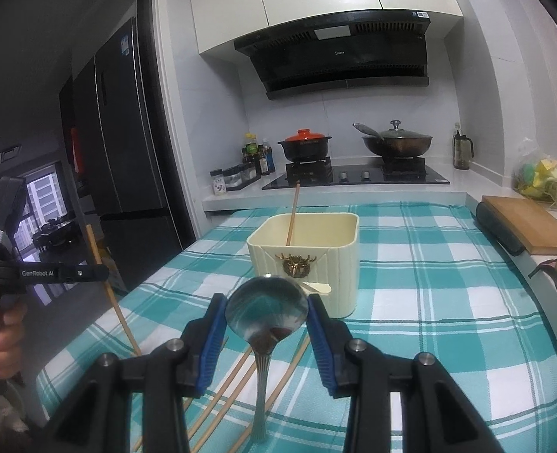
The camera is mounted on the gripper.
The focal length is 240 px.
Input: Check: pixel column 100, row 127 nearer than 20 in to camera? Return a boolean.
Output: False
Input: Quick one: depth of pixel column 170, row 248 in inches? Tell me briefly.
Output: It's 42.8 in away.
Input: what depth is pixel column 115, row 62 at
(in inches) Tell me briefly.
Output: Close to 30.9 in.
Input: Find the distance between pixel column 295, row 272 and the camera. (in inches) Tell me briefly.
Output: Close to 12.6 in.
